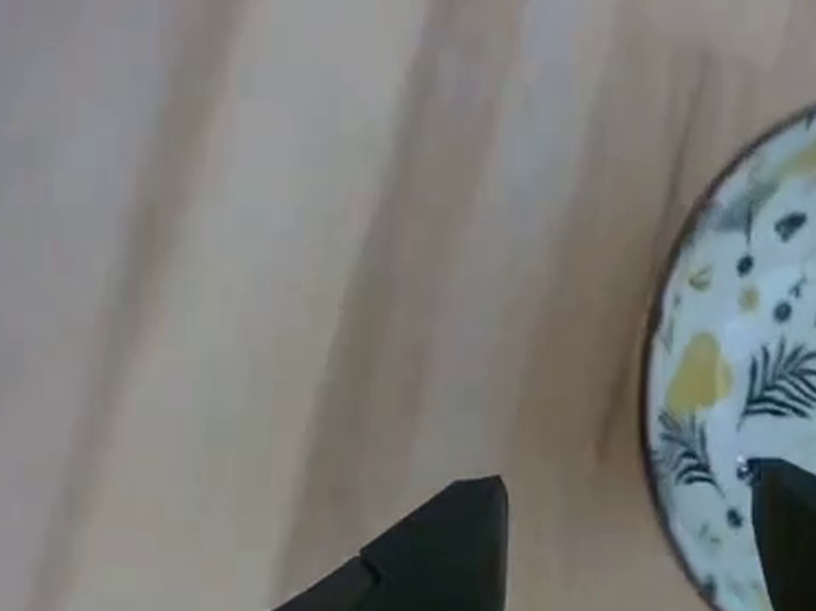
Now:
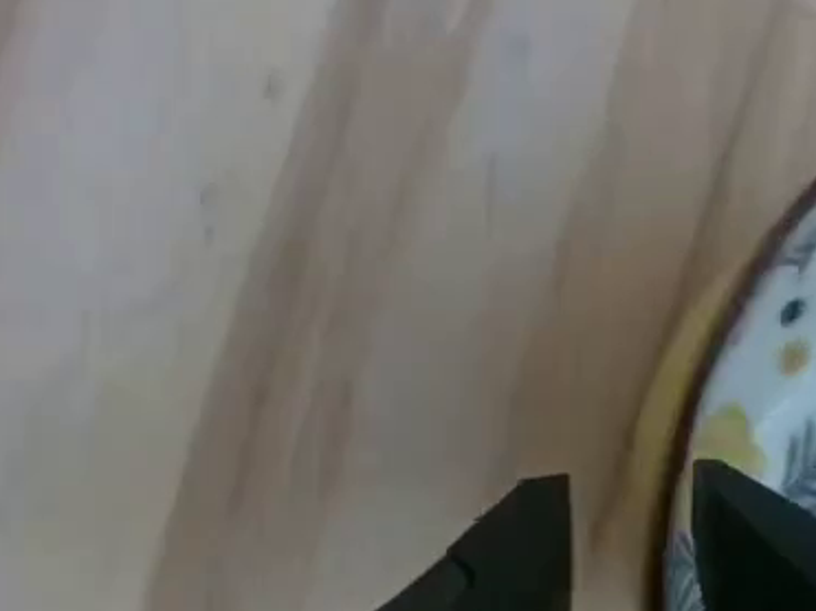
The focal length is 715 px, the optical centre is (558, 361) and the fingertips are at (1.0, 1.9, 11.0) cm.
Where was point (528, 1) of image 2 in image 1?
[534, 67]
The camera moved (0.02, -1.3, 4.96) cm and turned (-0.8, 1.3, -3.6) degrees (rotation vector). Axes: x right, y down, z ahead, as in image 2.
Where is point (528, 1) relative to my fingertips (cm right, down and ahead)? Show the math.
Same point in image 1: (534, 67)
Lens distortion: small
Without the rotation = (534, 67) rotated by (0.8, -1.3, 3.6) degrees = (537, 54)
Disparity in y = 54 - 1 = 53 px
Pixels from centre = 54 - 361 = -307 px
Depth = (focal length * move down - pixels from centre * move ahead) / disparity = (715 * (-1.3) - (-307) * 4.96) / 53 = (-929.5 - (-1522.72)) / 53 = 593.22 / 53 = 11.2 cm
Right of the camera = (x - centre x) * depth / focal length = (528 - 558) * 11.2 / 715 = -0.5 cm
Down from the camera = (y - centre y) * depth / focal length = (1 - 361) * 11.2 / 715 = -5.6 cm
From the fingertips = (right, down, depth) - fingertips = (-0.5, -5.6, 11.2) - (1.0, 1.9, 11.0) = (-1.5, -7.5, 0.2) cm
Between the fingers? no
